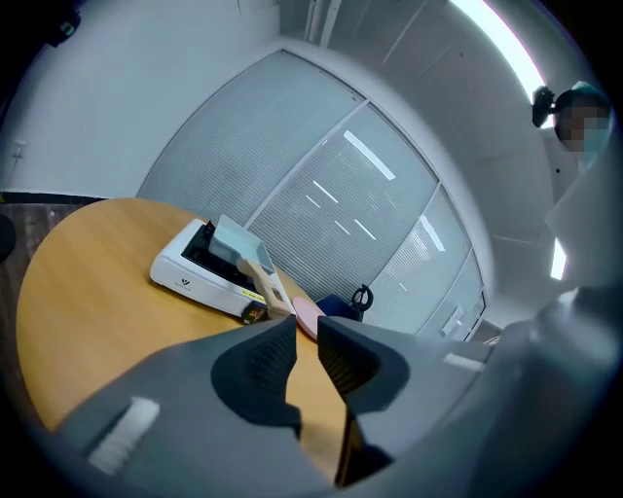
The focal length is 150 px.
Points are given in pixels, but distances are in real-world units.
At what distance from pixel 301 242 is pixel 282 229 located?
169 millimetres

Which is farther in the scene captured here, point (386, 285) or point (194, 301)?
point (386, 285)

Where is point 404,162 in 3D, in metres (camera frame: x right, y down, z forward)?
(0.846, -0.779, 1.089)

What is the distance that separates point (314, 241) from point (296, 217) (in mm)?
227

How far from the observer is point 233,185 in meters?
0.964

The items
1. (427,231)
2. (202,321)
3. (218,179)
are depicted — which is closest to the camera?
(202,321)

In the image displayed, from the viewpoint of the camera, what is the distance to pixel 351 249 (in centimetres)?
113.8

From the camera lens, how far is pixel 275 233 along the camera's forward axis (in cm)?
105.5

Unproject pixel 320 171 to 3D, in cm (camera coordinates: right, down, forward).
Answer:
(7.3, -58.0, 102.9)

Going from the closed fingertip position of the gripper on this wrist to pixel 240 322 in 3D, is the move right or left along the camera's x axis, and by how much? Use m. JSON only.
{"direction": "left", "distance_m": 0.166}

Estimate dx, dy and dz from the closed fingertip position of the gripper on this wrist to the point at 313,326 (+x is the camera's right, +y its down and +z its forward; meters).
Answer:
(0.003, 0.234, 0.395)

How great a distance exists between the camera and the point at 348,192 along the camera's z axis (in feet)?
3.524

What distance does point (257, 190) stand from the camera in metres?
0.995

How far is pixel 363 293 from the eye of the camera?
38.81 inches

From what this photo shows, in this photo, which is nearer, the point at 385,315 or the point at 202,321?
the point at 202,321

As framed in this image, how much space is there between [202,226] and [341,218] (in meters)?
0.920

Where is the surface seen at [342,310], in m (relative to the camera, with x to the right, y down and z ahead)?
(0.230, 0.460, 1.025)

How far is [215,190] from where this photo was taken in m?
0.950

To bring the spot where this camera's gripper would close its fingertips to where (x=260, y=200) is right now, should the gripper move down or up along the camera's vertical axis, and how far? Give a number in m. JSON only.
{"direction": "up", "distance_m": 0.401}

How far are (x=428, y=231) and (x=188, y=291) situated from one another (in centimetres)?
171.7

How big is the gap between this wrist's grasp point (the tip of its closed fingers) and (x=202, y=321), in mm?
253

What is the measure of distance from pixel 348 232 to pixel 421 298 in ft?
3.698

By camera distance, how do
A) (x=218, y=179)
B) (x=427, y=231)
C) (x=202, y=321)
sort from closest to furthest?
1. (x=202, y=321)
2. (x=218, y=179)
3. (x=427, y=231)

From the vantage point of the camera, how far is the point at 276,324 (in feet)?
0.308

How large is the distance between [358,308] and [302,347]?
60.1cm

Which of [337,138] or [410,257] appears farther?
[410,257]

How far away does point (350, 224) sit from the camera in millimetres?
1110
